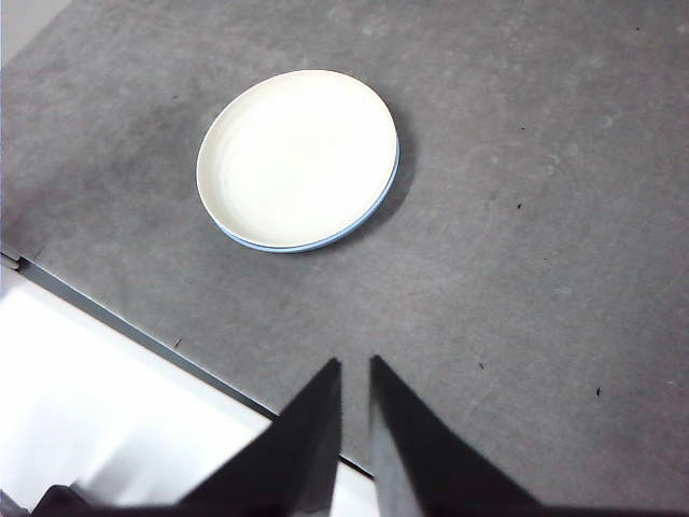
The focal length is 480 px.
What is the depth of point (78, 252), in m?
0.522
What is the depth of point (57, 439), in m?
0.427
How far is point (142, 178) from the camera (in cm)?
55.3
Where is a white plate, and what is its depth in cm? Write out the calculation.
Location: (297, 162)
Edge pixels: (205, 207), (390, 115)
Size in the image = sqrt((390 - 205)^2 + (207 - 115)^2) = 207 px
True size: about 20.0 cm
Depth = focal length * true size / size in the image = 480 * 20.0 / 207 = 46.4 cm
